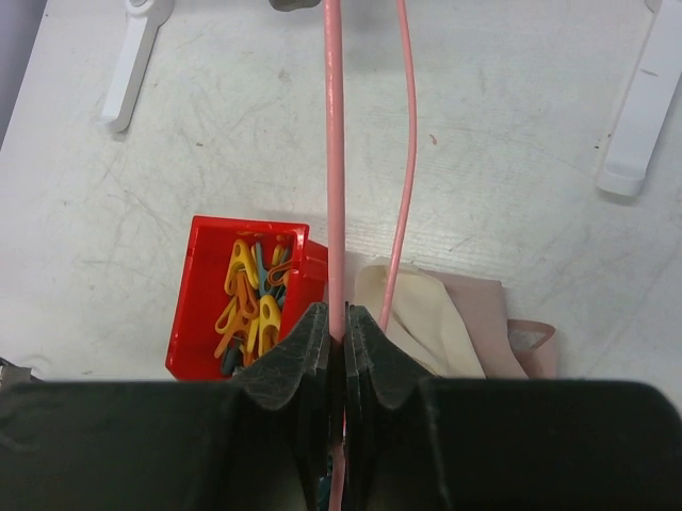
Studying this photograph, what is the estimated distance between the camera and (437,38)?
1.340 feet

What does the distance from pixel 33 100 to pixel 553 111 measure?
722 mm

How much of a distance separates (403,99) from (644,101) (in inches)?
7.81

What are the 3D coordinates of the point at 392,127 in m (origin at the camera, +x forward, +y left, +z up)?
(0.413, -0.053, 0.125)

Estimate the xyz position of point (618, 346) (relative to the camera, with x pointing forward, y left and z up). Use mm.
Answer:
(318, -214, -71)

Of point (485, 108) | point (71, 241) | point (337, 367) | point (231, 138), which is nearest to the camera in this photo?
point (337, 367)

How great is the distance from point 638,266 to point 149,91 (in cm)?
57.5

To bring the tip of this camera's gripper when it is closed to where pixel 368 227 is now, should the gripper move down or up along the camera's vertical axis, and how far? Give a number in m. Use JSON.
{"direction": "up", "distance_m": 0.045}

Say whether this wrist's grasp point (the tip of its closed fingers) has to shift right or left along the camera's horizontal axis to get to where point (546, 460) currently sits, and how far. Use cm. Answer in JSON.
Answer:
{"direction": "right", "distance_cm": 1.8}

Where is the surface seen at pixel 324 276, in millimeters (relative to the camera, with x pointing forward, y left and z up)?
(384, 13, -20)

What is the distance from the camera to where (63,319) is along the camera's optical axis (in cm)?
54.7

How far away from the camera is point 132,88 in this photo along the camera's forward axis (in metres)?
0.544

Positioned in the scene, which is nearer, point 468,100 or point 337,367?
point 337,367

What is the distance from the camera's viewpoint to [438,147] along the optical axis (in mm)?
393

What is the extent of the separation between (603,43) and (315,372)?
1.335 feet

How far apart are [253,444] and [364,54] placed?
0.459m

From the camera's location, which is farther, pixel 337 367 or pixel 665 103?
pixel 665 103

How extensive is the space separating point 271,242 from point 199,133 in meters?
0.189

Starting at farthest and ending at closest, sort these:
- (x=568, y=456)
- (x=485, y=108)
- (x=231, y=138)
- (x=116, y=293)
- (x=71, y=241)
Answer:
(x=71, y=241) → (x=116, y=293) → (x=231, y=138) → (x=485, y=108) → (x=568, y=456)

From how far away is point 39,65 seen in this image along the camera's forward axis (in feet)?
2.117

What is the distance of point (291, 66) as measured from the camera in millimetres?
468

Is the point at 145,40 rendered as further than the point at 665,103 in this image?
Yes

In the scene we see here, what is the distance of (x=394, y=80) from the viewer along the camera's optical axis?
0.419 metres

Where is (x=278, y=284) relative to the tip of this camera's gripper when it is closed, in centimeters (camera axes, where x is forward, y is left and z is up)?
(25.2, 5.4, -1.0)

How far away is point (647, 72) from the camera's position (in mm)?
320

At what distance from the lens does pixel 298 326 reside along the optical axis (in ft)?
0.378

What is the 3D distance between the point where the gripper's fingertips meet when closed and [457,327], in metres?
0.192
